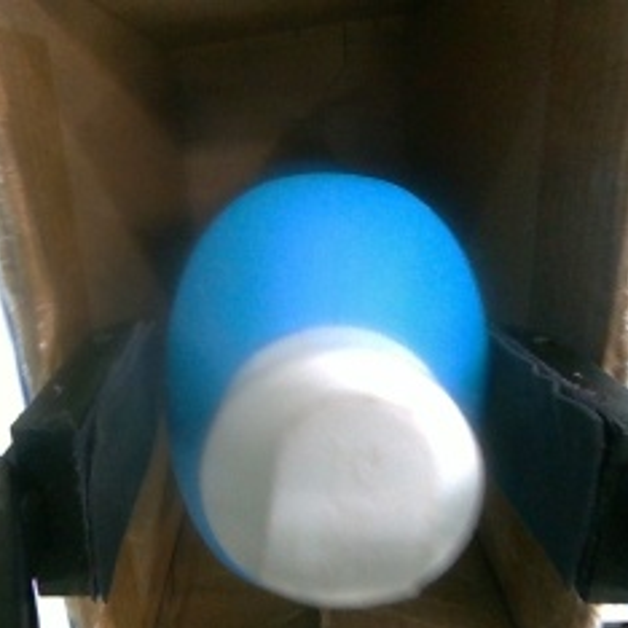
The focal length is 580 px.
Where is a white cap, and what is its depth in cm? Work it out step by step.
Position in the image: (344, 468)
Edge pixels: (284, 593), (406, 351)
Span in the image = sqrt((406 - 284)^2 + (593 - 351)^2) = 271 px
Real span ≈ 3.3 cm
Distance = focal length * real span / span in the image = 580 * 3.3 / 271 = 7.1 cm
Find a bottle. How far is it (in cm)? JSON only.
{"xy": [328, 331], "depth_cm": 7.3}
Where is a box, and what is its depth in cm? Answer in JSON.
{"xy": [138, 100], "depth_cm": 16.7}
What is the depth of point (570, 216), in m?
0.101
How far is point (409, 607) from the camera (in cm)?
14.1
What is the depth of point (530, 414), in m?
0.081
